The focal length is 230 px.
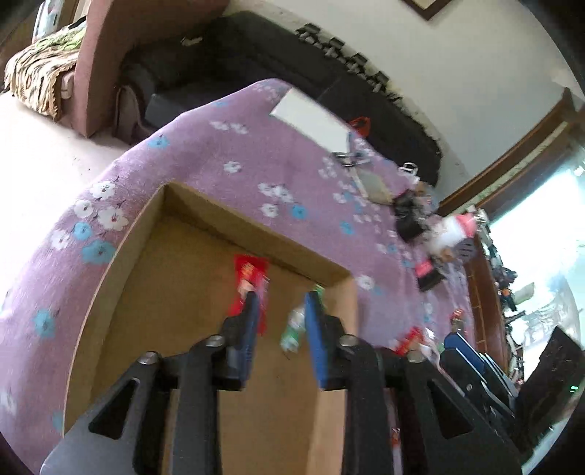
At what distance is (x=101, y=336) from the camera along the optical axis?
0.11m

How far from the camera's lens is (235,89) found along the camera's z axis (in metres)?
1.12

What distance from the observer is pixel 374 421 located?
4.1cm

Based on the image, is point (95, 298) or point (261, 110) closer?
point (95, 298)

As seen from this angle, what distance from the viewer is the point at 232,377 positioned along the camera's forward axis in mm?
61

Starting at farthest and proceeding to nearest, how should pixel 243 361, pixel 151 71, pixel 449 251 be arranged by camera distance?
pixel 151 71 → pixel 449 251 → pixel 243 361

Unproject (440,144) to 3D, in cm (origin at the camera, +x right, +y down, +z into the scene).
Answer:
(126.3, -76.0, 134.8)

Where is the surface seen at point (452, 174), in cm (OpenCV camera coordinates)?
(147.1, -56.4, 147.2)

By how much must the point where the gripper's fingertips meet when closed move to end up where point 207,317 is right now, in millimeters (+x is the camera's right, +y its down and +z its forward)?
(-58, 26, 34)

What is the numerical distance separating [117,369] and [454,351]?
0.25 meters

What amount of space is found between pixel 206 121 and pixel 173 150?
0.08 m

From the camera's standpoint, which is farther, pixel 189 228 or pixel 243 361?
pixel 189 228

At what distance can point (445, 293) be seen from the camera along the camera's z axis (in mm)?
433

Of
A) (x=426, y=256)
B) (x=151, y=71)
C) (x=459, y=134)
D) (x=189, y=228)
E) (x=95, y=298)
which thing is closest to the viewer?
(x=95, y=298)

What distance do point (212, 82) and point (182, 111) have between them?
41.6 centimetres

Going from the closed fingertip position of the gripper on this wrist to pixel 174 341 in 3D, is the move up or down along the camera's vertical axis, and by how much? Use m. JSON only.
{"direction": "down", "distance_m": 0.041}

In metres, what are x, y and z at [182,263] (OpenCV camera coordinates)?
(-0.083, 0.020, 0.174)

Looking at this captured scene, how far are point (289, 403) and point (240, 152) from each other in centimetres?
28.8

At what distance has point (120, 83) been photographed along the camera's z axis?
2.326 ft

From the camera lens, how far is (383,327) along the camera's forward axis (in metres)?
0.28

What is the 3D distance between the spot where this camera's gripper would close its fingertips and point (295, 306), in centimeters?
9.1

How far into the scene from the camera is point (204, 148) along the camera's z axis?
0.24 m

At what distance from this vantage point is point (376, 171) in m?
0.51

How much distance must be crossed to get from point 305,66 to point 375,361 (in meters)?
1.45

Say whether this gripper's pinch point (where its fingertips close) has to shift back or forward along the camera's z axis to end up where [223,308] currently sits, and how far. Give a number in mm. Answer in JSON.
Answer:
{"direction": "forward", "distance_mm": 45}

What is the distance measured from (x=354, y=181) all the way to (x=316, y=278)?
0.893 feet

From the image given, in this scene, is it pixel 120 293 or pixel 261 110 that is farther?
pixel 261 110
